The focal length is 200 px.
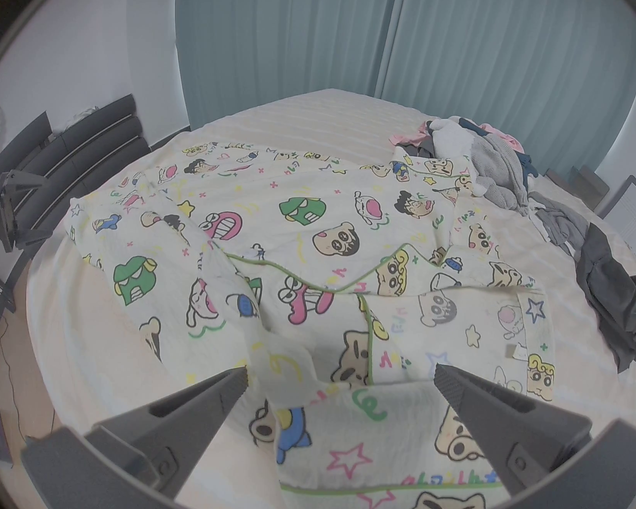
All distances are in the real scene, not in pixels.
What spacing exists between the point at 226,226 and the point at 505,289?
12.76 inches

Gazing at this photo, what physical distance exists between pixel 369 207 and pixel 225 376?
22.4 centimetres

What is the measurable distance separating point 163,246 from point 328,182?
0.199 metres

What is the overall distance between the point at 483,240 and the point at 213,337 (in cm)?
30.4

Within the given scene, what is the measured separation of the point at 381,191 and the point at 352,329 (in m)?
0.198

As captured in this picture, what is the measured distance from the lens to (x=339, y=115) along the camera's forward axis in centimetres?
55.2

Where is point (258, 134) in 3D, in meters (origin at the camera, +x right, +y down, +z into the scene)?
(-0.134, -0.264, 0.402)

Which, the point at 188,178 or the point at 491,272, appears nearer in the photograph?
the point at 491,272

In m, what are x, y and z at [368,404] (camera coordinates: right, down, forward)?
(0.028, 0.086, 0.093)

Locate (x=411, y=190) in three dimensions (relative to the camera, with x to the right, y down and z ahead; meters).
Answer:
(0.135, -0.095, 0.266)

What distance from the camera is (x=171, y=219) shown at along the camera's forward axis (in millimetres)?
182

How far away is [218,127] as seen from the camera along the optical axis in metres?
0.452

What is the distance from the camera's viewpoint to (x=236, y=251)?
0.181 m

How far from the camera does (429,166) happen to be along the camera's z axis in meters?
0.307

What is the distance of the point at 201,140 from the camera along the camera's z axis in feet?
1.263

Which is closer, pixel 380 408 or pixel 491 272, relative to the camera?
pixel 380 408

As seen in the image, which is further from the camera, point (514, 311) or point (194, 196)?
point (194, 196)

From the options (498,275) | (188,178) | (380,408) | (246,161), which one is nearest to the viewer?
(380,408)

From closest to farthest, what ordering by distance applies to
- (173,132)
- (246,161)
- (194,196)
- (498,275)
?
(498,275), (194,196), (246,161), (173,132)

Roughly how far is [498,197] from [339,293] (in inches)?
15.95

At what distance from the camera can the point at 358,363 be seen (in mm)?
120

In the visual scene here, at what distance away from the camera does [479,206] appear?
0.285m

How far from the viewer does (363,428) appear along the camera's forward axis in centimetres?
8.5
